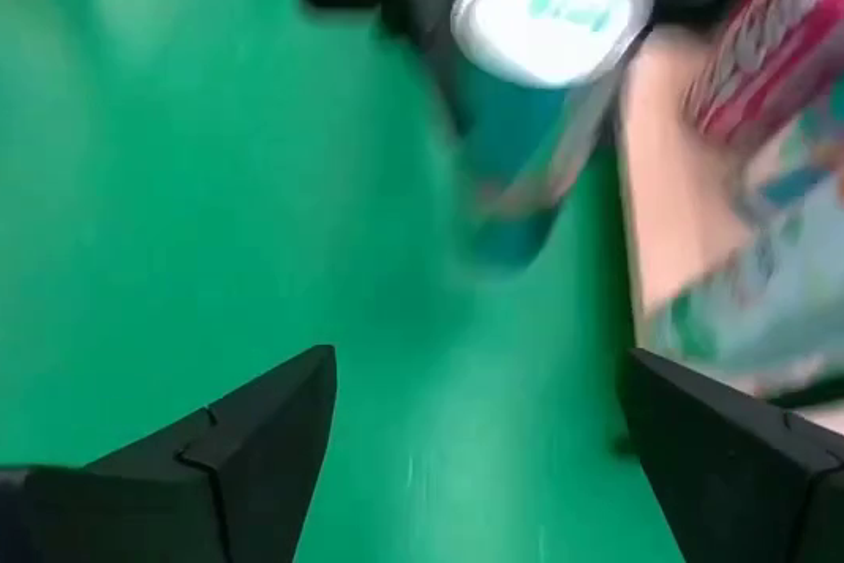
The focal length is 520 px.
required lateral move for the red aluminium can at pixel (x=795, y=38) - right
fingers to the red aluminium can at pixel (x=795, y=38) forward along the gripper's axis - 227 mm
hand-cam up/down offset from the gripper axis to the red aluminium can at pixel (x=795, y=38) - up by 84 mm
